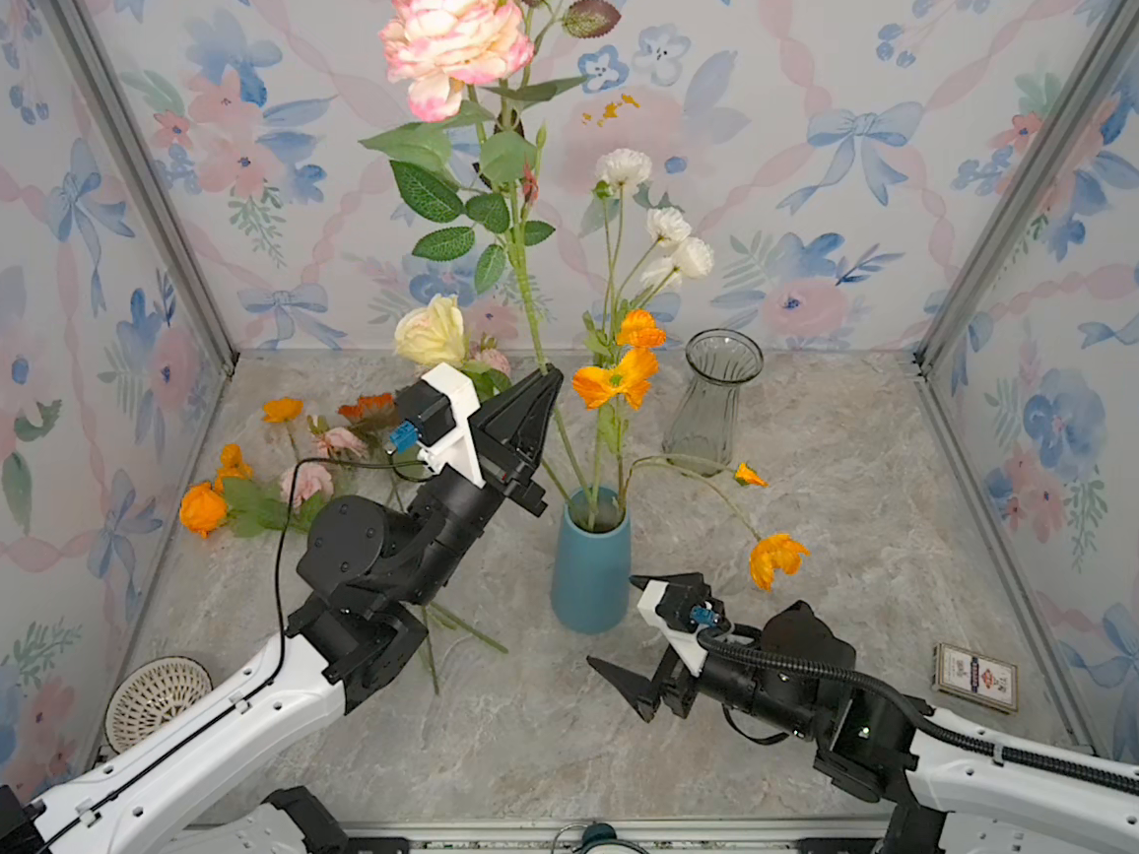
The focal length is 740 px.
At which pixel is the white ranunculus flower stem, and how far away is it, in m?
(667, 251), 0.769 m
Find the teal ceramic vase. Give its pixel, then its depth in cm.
(594, 537), 77.4 cm
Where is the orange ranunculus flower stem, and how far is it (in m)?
(206, 505), 0.996 m
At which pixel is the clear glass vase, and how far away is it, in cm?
(700, 434), 111.4 cm
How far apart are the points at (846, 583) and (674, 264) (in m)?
0.51
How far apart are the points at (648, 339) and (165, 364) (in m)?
0.80
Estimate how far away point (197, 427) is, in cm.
119.9
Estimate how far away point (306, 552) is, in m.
0.47
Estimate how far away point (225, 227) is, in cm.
107.6
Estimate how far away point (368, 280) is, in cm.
115.3
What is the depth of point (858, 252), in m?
1.12
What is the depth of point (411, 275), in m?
1.15
